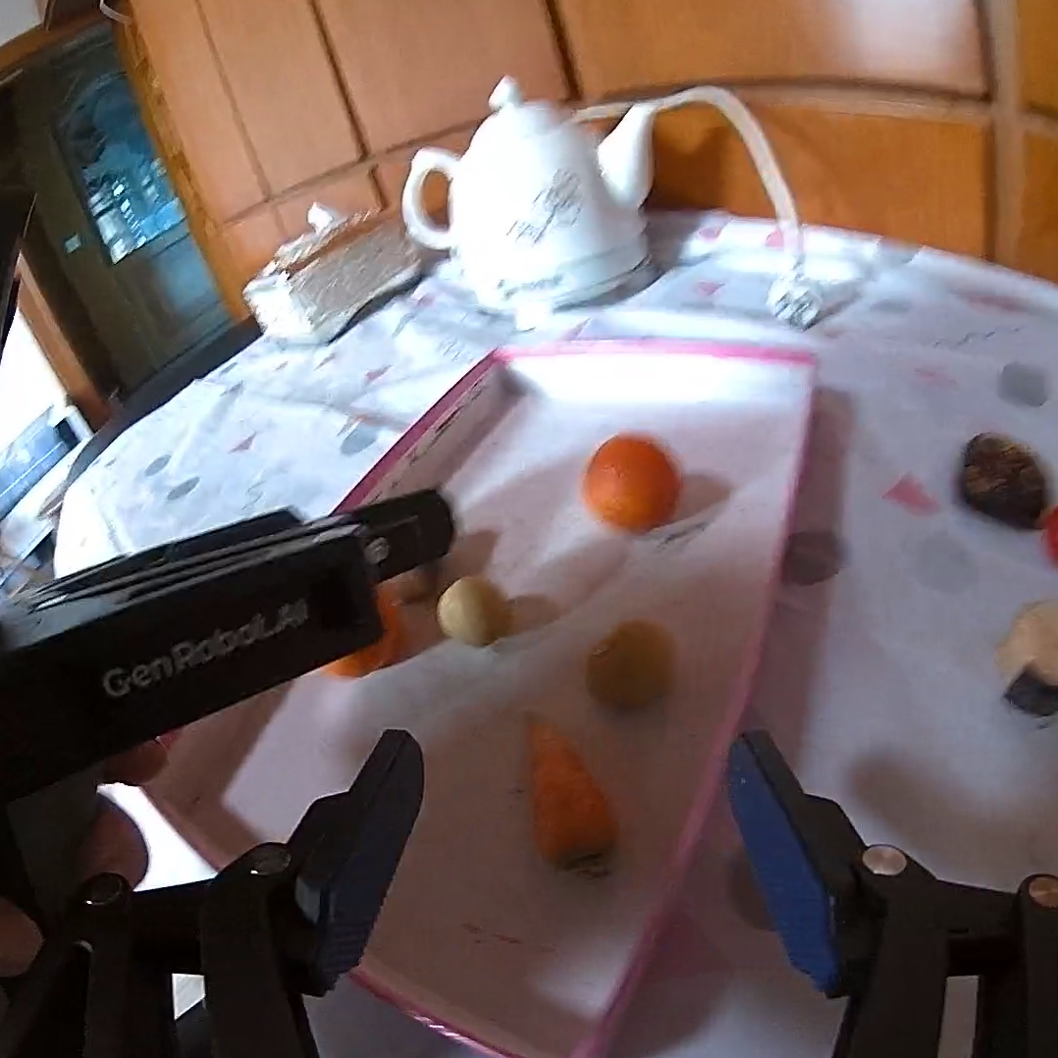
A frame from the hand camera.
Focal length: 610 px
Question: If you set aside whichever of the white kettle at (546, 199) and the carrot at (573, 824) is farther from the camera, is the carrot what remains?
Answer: Yes

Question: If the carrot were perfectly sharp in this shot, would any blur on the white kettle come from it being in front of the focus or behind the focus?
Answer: Behind the focus

